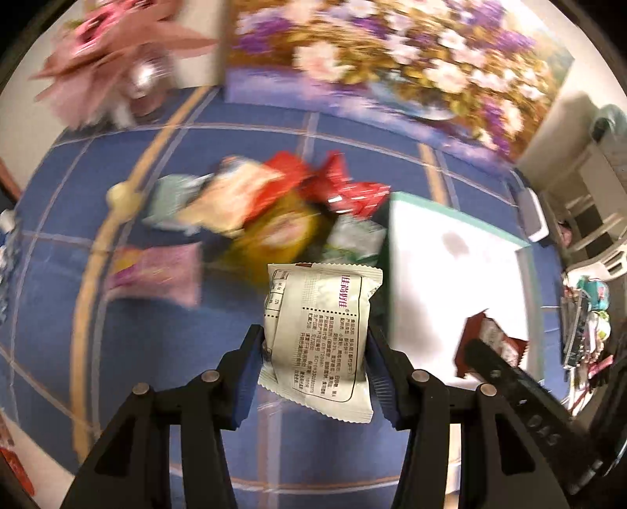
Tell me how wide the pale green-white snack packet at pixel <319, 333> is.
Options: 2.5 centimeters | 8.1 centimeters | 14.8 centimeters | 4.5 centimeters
4.5 centimeters
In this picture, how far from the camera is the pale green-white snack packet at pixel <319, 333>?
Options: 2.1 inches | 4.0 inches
4.0 inches
